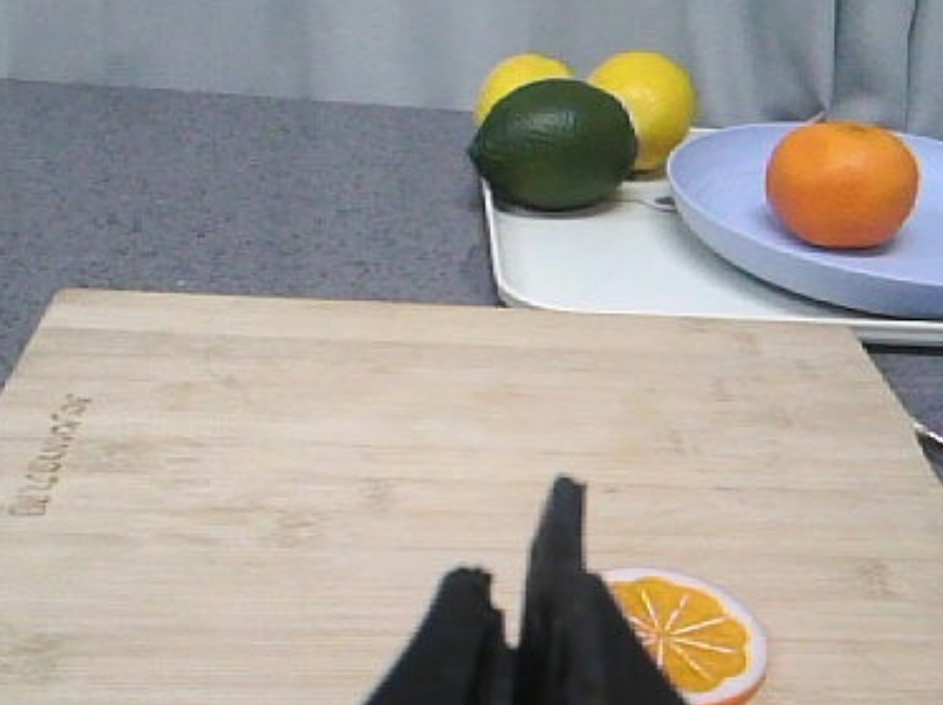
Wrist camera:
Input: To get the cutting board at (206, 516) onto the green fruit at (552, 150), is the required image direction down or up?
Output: up
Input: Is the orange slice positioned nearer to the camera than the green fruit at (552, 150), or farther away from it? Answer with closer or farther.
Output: closer
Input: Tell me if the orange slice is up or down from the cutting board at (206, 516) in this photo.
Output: down
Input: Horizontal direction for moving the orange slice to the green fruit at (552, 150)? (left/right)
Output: left
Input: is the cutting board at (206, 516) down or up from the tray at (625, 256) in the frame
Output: down
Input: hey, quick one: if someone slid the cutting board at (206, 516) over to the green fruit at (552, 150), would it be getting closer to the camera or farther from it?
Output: farther
